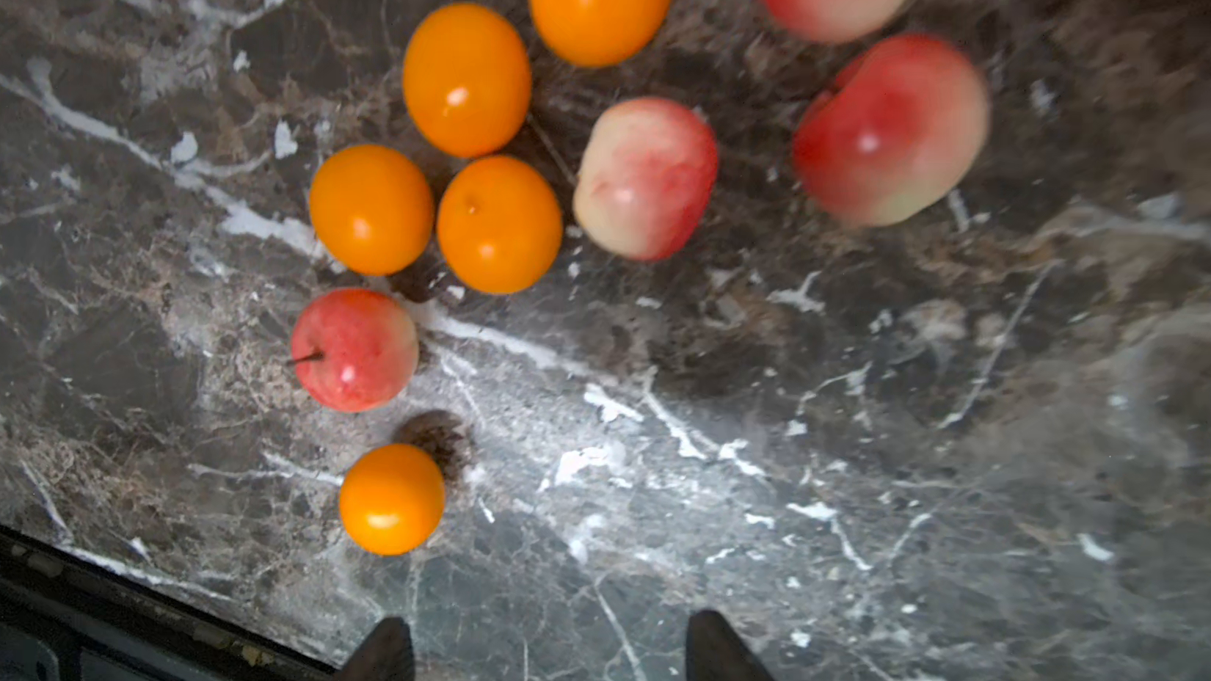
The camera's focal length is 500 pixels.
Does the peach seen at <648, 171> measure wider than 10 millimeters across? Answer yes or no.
yes
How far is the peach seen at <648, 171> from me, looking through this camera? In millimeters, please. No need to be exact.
108 millimeters
